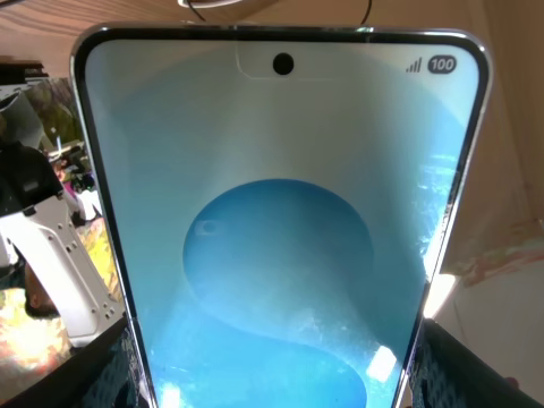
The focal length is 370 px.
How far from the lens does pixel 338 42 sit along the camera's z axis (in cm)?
6.0

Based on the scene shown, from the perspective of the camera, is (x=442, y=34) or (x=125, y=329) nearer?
(x=442, y=34)

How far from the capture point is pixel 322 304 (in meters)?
0.082

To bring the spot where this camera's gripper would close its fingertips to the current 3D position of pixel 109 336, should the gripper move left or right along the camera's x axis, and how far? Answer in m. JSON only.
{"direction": "left", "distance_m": 0.035}

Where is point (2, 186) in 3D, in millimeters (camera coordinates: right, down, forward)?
(-291, -19, 400)

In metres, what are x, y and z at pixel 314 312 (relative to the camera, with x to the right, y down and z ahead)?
(0.010, 0.024, 0.082)

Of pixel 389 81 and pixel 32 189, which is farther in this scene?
pixel 32 189

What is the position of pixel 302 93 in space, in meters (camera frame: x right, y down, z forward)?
(0.005, -0.019, 0.063)

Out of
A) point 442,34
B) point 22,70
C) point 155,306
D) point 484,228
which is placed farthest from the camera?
point 484,228

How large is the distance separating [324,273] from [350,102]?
3.6 cm

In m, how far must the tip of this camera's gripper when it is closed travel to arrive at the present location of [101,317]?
0.448

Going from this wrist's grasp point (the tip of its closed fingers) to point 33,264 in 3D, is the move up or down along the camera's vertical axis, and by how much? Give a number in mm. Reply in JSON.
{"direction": "down", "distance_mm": 38}

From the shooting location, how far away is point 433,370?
0.244 ft

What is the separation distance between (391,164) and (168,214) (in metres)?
0.044

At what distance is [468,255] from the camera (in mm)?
978

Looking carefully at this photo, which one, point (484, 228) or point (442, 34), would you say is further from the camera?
point (484, 228)

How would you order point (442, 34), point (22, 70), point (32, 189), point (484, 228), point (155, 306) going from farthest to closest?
point (484, 228), point (22, 70), point (32, 189), point (155, 306), point (442, 34)

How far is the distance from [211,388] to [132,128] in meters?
0.066

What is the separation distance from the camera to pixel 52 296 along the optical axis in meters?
0.454

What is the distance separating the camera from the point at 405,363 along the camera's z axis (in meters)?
0.090

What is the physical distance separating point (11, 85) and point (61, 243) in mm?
208

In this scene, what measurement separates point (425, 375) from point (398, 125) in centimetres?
5.4

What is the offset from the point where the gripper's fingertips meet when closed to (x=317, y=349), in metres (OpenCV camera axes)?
(0.010, 0.001, -0.008)

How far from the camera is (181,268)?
78mm

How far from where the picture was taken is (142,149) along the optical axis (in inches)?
2.66

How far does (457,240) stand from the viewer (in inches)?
38.03
